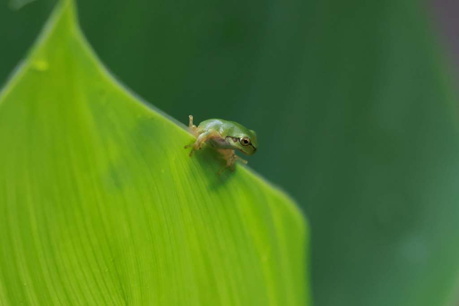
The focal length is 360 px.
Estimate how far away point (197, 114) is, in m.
0.12
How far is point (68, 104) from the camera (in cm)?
5.2
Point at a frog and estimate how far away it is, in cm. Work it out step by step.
Pixel: (223, 140)
Edge pixels: (189, 130), (257, 149)
Size in pixels = sqrt((257 - 189)^2 + (149 - 130)^2) = 71 px
True size ≈ 1.7 cm
Distance from the camera = focal length * true size / size in pixels = 360 * 1.7 / 71 = 8.6 cm
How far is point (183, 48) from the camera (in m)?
0.11
